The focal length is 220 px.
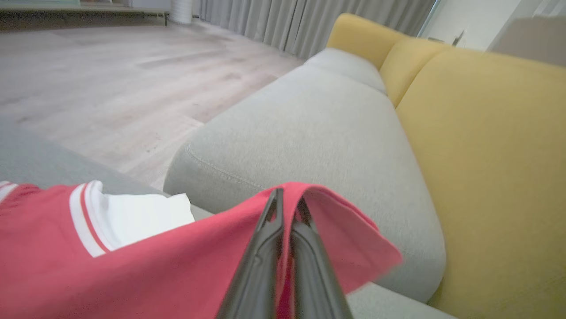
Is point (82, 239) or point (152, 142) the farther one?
point (152, 142)

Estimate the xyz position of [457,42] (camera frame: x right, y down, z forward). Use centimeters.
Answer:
(121.8, -94.8, 147.1)

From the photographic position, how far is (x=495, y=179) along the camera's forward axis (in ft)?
1.299

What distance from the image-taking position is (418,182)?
52.7 cm

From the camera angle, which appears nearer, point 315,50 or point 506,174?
point 506,174

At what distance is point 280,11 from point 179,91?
233.8 cm

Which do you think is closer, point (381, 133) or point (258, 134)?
point (258, 134)

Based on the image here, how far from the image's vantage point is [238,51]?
7.605ft

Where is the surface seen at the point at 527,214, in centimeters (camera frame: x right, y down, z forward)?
(37.4, 5.7, 31.5)

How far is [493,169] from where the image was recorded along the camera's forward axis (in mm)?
411

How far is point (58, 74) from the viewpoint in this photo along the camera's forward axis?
3.439 feet

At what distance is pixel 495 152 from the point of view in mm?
424

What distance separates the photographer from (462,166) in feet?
1.620

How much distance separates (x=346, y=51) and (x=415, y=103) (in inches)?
60.04

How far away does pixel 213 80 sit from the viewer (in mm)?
1526

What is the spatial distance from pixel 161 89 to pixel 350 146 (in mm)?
1190

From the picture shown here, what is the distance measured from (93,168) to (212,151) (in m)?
0.174

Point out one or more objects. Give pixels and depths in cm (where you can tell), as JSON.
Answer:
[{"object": "garment", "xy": [133, 266]}, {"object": "grey seat", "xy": [309, 133], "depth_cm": 50.4}]
